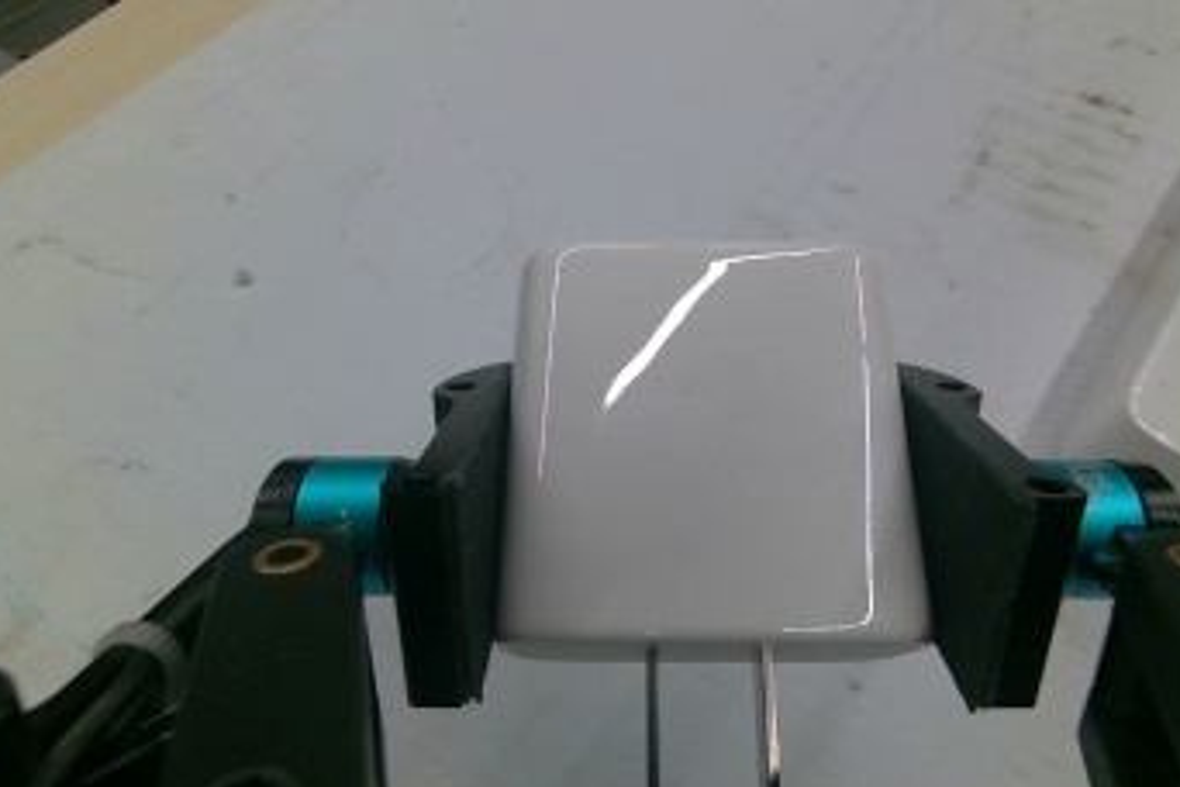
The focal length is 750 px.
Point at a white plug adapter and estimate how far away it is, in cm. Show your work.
Location: (715, 543)
Edge pixels: (712, 246), (712, 657)
Size in pixels = 657 - 246 = 411 px
True size ≈ 5.2 cm
Distance from the camera = focal length · true size / size in pixels = 750 · 5.2 / 411 = 9.5 cm
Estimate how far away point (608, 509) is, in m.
0.089
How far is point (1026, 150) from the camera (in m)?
0.229
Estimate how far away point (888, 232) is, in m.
0.215
